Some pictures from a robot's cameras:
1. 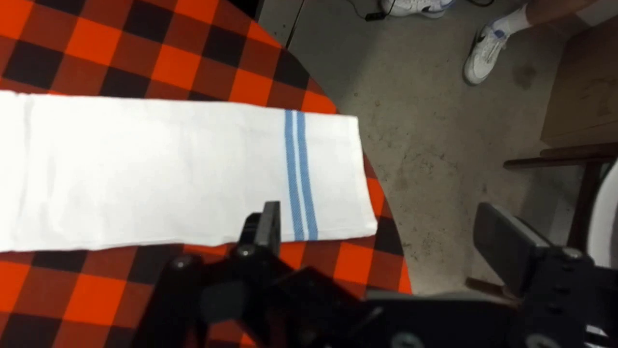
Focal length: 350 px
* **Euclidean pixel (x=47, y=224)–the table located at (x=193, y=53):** 213 mm.
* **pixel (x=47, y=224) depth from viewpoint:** 311 mm.
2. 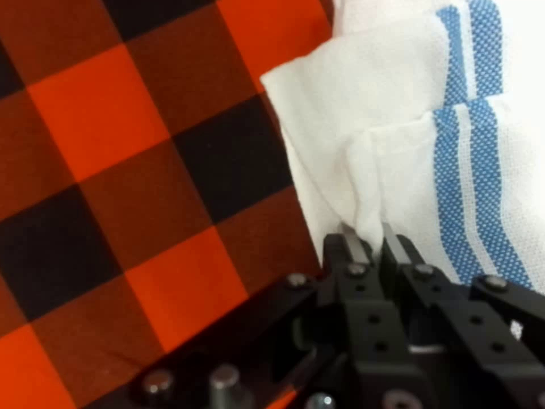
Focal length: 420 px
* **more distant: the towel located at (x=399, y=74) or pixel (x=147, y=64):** Pixel (x=147, y=64).
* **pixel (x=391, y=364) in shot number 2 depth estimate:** 83 mm.
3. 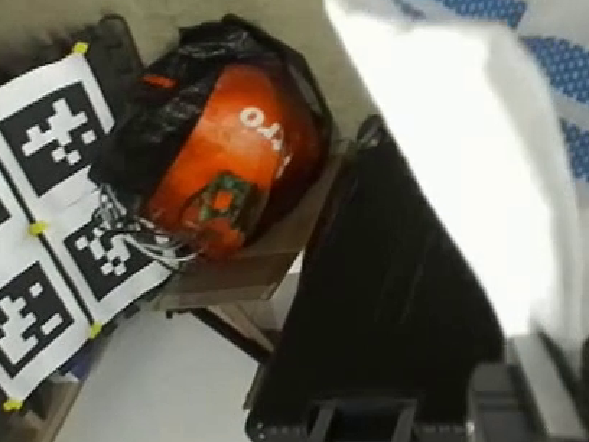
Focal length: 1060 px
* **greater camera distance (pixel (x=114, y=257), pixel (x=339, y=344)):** Pixel (x=114, y=257).
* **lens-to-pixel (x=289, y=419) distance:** 1435 mm.
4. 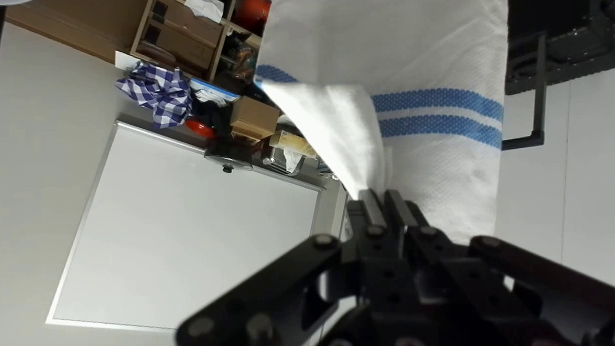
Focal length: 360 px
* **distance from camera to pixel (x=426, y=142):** 195 mm.
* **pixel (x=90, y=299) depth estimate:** 1800 mm.
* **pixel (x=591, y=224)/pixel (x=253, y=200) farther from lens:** Pixel (x=253, y=200).
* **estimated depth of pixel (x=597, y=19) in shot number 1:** 1558 mm.
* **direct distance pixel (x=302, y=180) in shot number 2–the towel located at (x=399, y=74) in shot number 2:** 52 mm.
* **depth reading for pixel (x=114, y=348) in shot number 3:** 2348 mm.
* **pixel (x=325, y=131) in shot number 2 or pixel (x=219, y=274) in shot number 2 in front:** Pixel (x=325, y=131) in shot number 2.
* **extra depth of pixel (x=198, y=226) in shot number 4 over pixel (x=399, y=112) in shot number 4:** 1851 mm.
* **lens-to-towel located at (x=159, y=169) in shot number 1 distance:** 348 mm.
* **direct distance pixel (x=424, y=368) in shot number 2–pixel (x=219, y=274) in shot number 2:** 101 mm.
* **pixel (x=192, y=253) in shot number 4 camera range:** 2026 mm.
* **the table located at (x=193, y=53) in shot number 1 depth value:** 377 mm.
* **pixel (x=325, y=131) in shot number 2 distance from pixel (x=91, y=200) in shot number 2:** 95 mm.
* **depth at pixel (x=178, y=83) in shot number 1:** 368 mm.
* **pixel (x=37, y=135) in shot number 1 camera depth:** 320 mm.
